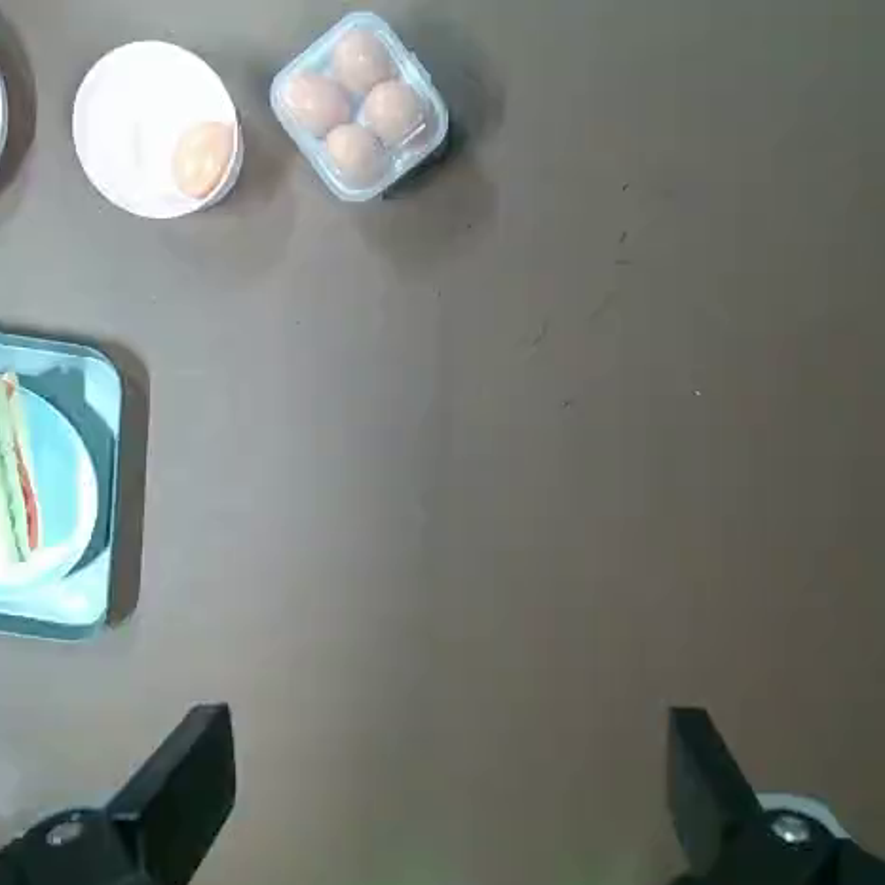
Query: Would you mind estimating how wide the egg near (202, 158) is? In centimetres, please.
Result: 4.2 centimetres
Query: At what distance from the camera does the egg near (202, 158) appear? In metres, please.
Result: 0.531 metres
